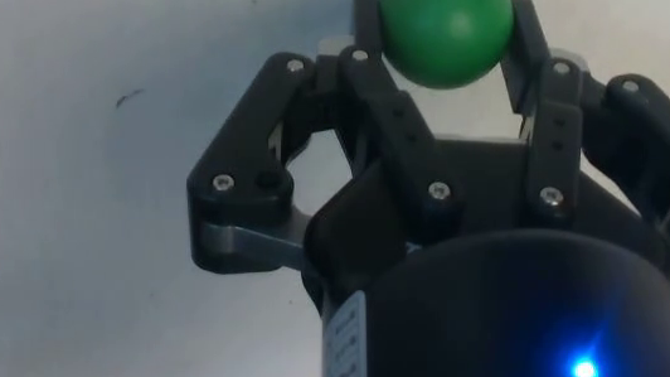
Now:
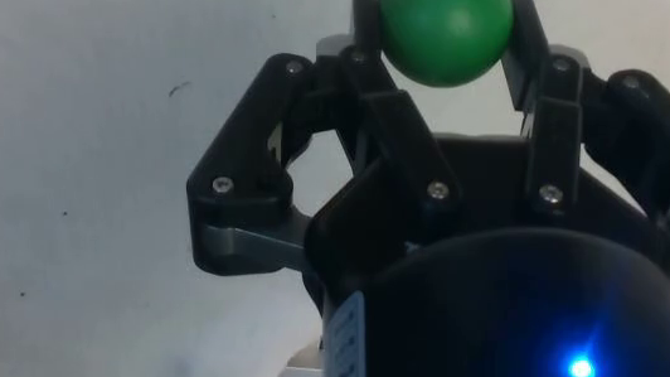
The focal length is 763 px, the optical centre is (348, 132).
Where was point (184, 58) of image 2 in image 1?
[134, 58]
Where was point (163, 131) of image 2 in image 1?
[109, 153]
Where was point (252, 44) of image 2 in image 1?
[226, 39]
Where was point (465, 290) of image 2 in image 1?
on the gripper
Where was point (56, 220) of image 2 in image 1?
out of view
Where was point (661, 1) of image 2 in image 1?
out of view
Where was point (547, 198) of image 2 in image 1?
moved
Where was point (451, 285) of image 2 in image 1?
on the gripper
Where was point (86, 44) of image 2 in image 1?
out of view
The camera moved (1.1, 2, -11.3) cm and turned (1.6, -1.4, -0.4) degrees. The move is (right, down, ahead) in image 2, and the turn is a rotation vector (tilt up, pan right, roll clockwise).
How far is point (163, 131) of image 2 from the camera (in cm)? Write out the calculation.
Same point in image 1: (109, 153)
Lens distortion: small
Without the rotation = (109, 153) rotated by (-1.6, 1.4, 0.4) degrees = (129, 173)
Shift in y = 173 - 131 = 42 px
Pixels from centre = 173 - 132 = 41 px
Depth = (focal length * move down - pixels from centre * move ahead) / shift = (763 * 2 - 41 * (-11.3)) / 42 = (1526 - (-463.3)) / 42 = 1989.3 / 42 = 47.4 cm
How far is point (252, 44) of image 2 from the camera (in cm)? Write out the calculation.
Same point in image 1: (226, 39)
Lens distortion: small
Without the rotation = (226, 39) rotated by (-1.6, 1.4, 0.4) degrees = (246, 60)
Shift in y = 60 - 44 = 16 px
Pixels from centre = 60 - 132 = -72 px
Depth = (focal length * move down - pixels from centre * move ahead) / shift = (763 * 2 - (-72) * (-11.3)) / 16 = (1526 - 813.6) / 16 = 712.4 / 16 = 44.5 cm
